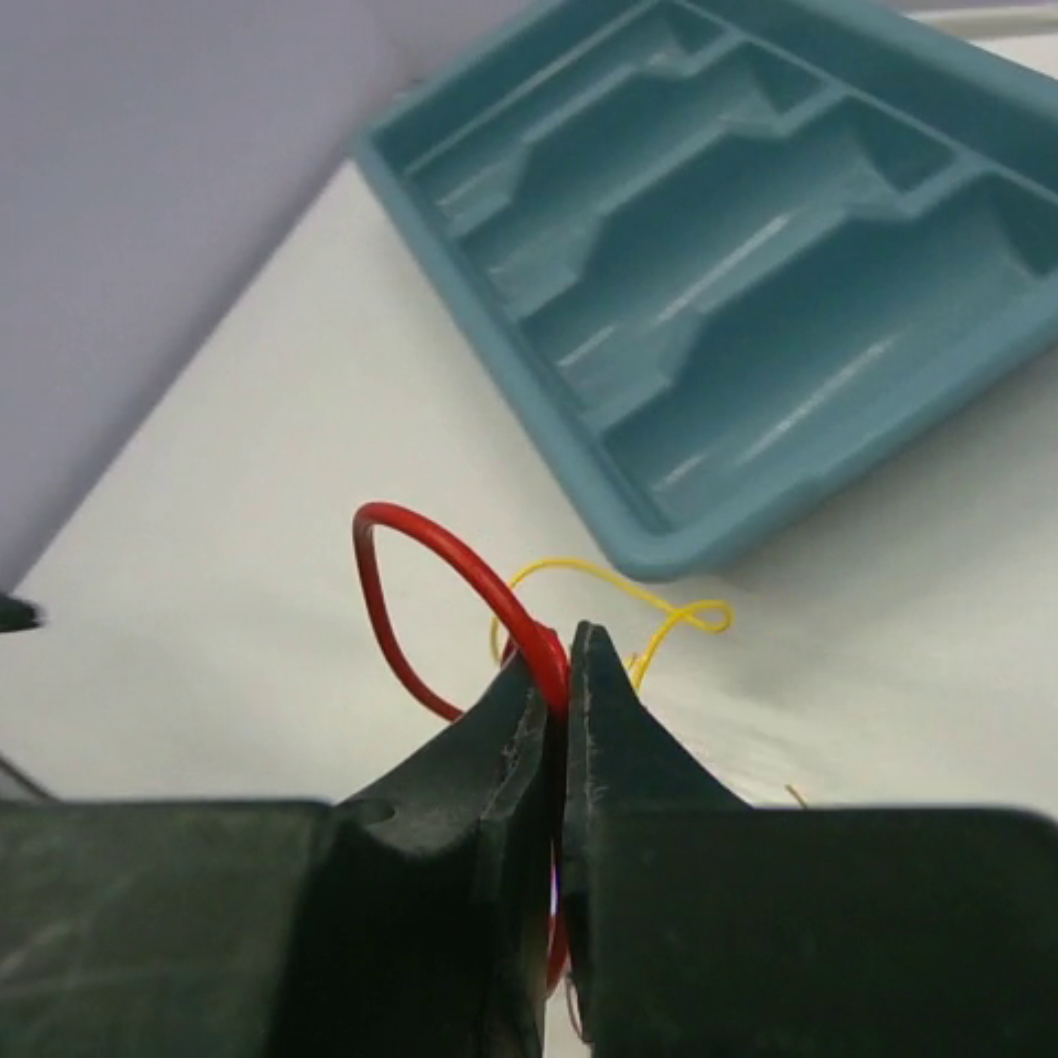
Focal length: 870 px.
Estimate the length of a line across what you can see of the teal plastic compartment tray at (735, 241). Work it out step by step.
Physical size ~ 29.4 cm
Edge pixels: (496, 377), (980, 50)
Apparent size = sqrt((980 - 496)**2 + (377 - 50)**2) = 584 px
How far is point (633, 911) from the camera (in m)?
0.03
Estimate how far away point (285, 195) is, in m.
0.84
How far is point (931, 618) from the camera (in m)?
0.39
